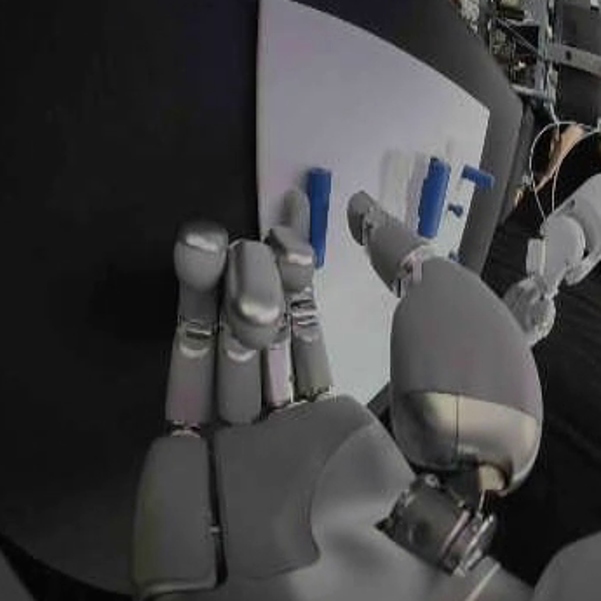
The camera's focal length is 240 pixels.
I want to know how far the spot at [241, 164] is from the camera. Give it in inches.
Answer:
4.5
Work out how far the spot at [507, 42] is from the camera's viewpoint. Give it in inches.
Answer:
24.2
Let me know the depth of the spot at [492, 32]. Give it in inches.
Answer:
24.0
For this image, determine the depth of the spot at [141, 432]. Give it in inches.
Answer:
6.1
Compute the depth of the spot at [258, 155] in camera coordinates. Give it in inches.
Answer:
4.4
